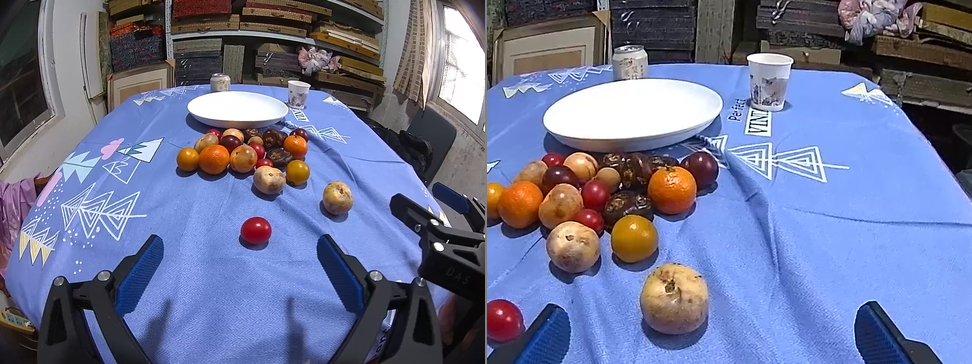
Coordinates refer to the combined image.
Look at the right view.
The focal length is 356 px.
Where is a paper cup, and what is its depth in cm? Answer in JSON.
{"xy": [769, 81], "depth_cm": 52.2}
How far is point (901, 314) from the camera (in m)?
0.229
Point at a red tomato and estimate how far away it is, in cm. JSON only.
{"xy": [499, 319], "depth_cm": 19.9}
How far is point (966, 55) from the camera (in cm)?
114.1
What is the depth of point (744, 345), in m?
0.214
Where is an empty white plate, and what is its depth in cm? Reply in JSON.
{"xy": [632, 113], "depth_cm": 53.0}
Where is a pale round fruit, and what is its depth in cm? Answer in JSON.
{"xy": [673, 298], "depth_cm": 21.2}
